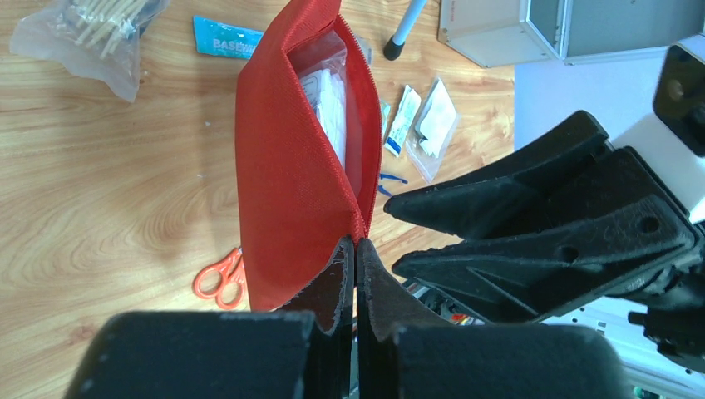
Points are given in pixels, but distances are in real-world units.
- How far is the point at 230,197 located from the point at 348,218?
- Roughly 0.173 metres.
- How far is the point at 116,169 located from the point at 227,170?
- Roughly 0.077 metres.
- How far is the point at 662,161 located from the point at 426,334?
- Roughly 0.200 metres.
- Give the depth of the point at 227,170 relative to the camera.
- Roughly 0.288 metres.
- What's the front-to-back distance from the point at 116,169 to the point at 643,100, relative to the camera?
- Roughly 0.371 metres.
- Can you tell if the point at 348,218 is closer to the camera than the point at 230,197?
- Yep.
